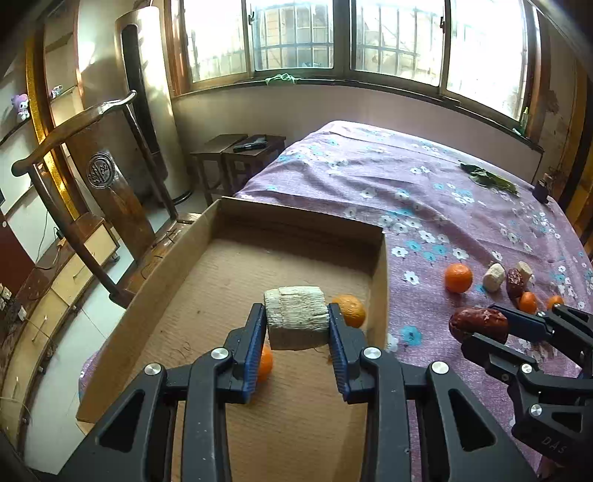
gripper opening for the pale cylindrical chunk ... 1.2 inches
the box camera range ... 10.3 inches
camera-nearest of the floral bedspread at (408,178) and the pale cylindrical chunk ... the pale cylindrical chunk
